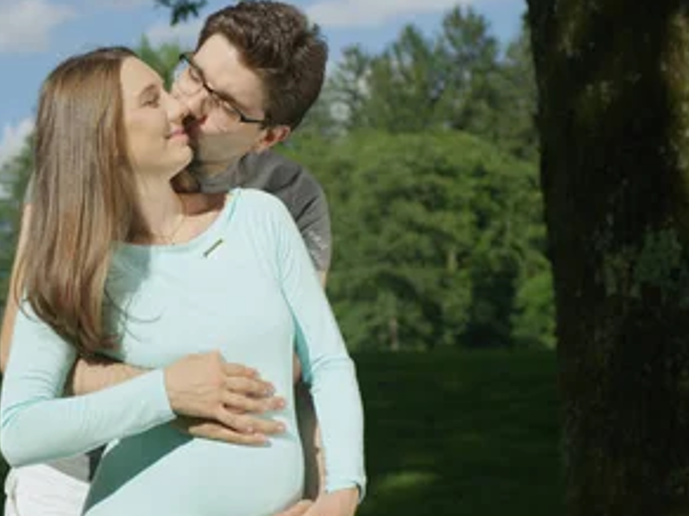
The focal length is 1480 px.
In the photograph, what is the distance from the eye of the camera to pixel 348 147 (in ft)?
235

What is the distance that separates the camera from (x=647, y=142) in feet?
19.2

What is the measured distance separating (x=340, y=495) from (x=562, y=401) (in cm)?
325

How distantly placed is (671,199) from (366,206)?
61.5m

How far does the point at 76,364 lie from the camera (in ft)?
9.47

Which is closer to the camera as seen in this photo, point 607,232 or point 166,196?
point 166,196

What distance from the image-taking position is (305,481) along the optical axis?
10.9 ft

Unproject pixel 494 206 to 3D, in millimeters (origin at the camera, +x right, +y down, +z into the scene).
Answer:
(6821, -2380, 68444)

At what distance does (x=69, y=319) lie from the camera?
8.94 feet

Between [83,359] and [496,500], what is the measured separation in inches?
397

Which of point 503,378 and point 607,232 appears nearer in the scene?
point 607,232

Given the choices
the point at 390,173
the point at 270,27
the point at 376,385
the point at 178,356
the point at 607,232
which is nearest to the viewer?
the point at 178,356

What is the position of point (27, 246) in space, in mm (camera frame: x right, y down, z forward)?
(-619, -23, 2850)

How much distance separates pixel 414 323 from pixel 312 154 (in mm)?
9661

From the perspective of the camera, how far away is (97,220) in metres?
2.75

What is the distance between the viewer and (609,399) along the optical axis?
5.82 metres

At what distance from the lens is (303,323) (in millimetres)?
3013

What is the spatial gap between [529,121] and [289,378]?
74.3m

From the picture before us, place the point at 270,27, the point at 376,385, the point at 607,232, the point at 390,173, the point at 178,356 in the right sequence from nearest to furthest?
the point at 178,356
the point at 270,27
the point at 607,232
the point at 376,385
the point at 390,173

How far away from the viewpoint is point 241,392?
2.79 metres

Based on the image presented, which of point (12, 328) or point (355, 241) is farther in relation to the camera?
point (355, 241)

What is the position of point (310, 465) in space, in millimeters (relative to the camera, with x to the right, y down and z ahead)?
(-82, 494, 3525)

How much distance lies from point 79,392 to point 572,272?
3475mm
